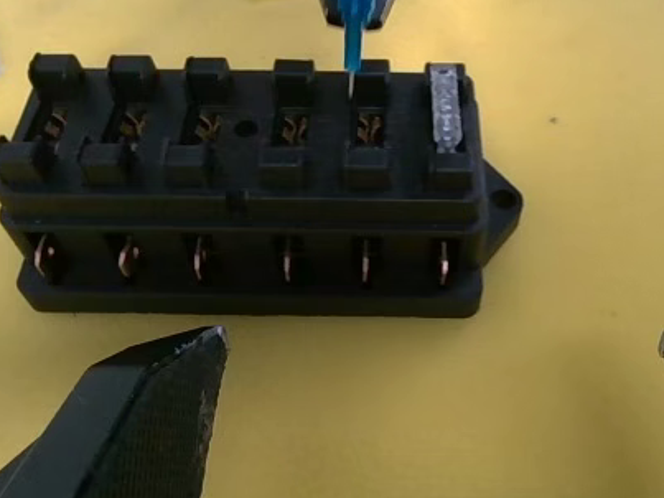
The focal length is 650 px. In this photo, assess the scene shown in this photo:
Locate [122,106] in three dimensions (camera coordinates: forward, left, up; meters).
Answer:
(0.124, 0.038, 0.026)

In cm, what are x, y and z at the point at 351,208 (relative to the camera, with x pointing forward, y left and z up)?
(10.9, -0.3, 0.6)

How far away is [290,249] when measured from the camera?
0.114 meters

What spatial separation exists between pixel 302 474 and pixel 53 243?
0.060 m

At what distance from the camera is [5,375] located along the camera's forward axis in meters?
0.120

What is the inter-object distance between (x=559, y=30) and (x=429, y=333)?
9.9 cm

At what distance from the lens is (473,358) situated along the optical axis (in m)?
0.116

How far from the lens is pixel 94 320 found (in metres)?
0.125

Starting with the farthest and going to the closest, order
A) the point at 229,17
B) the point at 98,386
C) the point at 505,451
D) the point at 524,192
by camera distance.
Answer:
1. the point at 229,17
2. the point at 524,192
3. the point at 505,451
4. the point at 98,386

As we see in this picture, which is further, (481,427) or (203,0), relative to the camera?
(203,0)

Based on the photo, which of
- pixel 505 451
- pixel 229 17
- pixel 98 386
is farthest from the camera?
pixel 229 17

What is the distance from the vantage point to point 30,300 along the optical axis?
123 millimetres

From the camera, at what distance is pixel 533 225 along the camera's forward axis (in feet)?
0.436

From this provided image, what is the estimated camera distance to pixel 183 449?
8.1cm

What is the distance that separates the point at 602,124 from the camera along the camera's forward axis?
14.9 cm

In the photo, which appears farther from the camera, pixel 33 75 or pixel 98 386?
pixel 33 75

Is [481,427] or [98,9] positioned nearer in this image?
[481,427]

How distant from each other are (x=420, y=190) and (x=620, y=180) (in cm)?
5.8

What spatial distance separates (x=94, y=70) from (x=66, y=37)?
5.9cm

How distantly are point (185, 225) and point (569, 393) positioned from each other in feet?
0.237

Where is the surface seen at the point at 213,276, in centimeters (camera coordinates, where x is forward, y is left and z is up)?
(12.1, 2.2, -0.5)

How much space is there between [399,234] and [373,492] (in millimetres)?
43

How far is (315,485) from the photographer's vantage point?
104 millimetres
